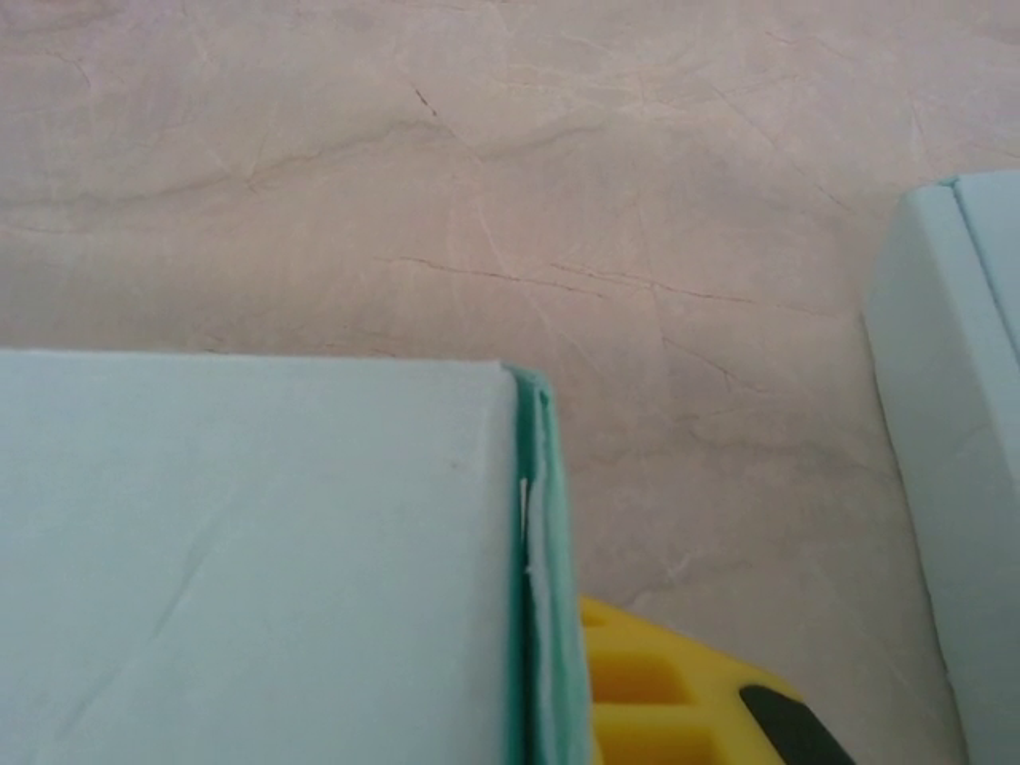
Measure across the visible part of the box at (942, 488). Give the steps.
Physical span ≈ 8.9 cm
Edges: (942, 182), (942, 657)
Span in pixels = 657 - 182 = 475 px
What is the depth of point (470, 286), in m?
0.180
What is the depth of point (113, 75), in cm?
27.3
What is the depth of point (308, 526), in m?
0.058
